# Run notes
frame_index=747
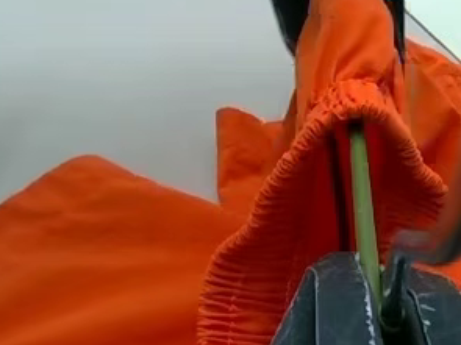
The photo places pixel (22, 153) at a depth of 34.0 cm.
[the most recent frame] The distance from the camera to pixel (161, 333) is 23.5 cm.
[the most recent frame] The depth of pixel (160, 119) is 36.6 cm.
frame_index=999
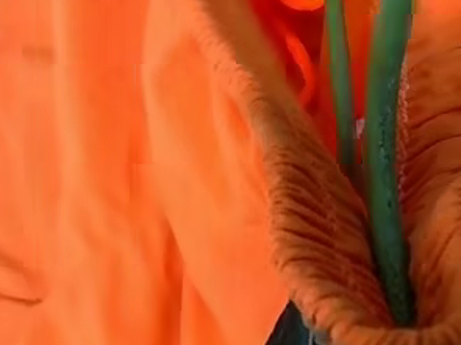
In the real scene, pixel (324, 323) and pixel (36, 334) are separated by 18.3 cm, point to point.
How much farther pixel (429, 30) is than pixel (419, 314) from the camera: 3.4 cm.
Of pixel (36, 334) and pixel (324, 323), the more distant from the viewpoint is pixel (36, 334).
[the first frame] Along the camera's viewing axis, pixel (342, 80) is 12.5 cm out.
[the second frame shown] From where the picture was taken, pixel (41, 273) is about 24.9 cm away.
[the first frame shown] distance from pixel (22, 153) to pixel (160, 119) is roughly 7.4 cm
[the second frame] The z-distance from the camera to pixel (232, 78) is 9.2 cm.
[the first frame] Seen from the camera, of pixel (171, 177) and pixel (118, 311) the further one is pixel (171, 177).
